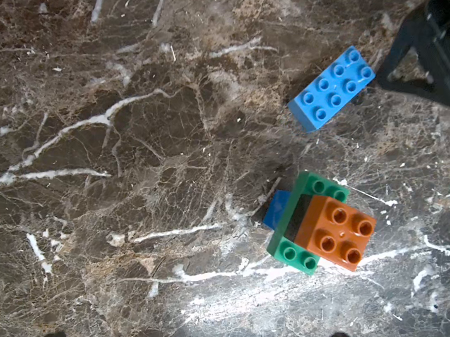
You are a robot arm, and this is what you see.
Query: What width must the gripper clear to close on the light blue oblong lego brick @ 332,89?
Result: Approximately 0.031 m
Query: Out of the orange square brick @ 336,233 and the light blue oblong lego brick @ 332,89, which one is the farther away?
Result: The light blue oblong lego brick
